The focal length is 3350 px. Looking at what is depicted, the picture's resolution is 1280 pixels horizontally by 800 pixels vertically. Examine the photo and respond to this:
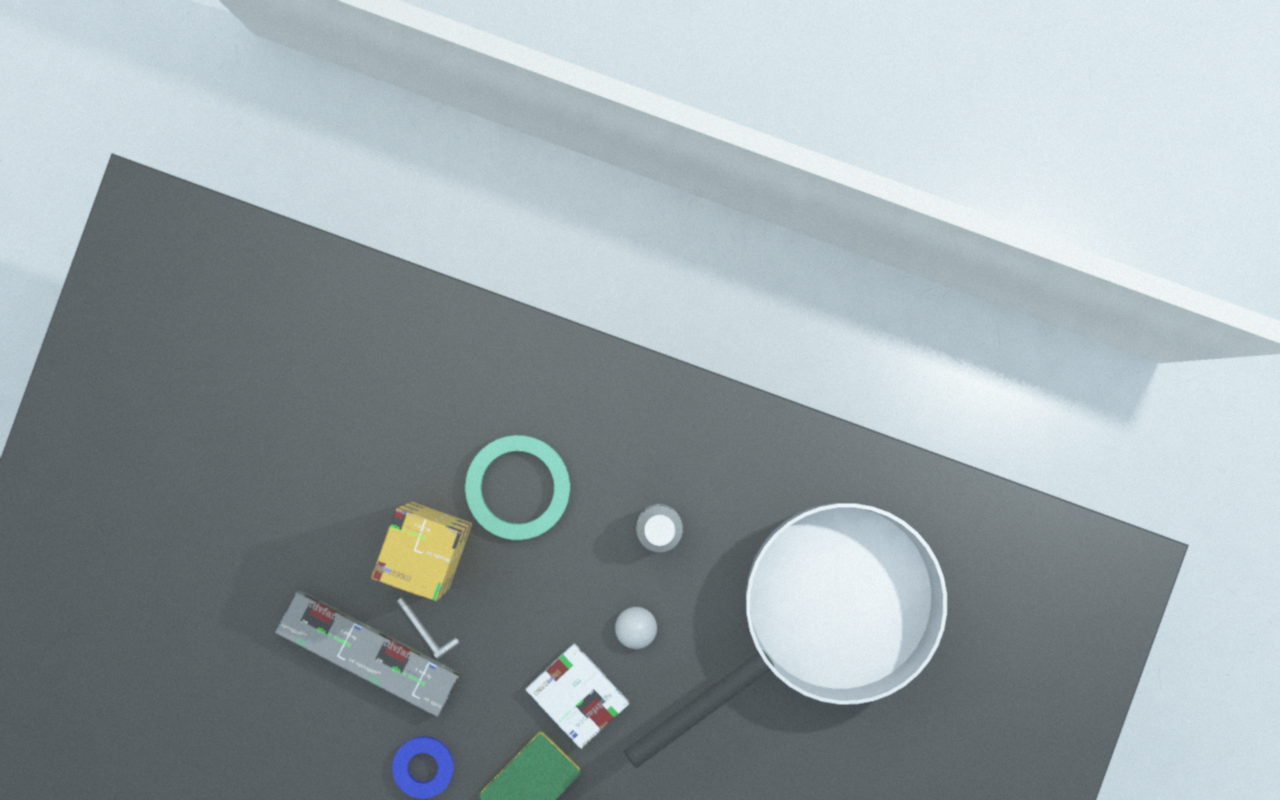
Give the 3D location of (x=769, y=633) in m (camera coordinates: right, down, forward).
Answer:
(0.134, 0.241, 3.451)

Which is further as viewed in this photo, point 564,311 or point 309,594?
point 564,311

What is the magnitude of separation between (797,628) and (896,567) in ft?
0.393

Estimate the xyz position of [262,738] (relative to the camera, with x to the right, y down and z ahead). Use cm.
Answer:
(-39.0, 34.9, 345.5)

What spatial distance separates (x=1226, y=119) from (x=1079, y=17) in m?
0.224

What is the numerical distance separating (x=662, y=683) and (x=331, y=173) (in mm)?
1022

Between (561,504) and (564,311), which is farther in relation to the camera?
(564,311)

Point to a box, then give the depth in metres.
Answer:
[367,653], 3.416 metres

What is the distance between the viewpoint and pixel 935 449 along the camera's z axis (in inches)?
165.05

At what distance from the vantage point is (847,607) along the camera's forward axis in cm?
345.1

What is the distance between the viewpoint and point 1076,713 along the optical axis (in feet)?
11.336

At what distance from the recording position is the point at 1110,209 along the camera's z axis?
4193 mm

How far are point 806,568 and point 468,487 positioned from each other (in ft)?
1.175

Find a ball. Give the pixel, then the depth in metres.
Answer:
(636, 627), 3.413 metres

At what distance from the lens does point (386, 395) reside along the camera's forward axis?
3456mm

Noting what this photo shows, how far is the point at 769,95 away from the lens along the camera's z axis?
13.756 ft

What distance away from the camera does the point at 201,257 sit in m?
3.456

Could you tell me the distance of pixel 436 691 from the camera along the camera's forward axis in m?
3.416
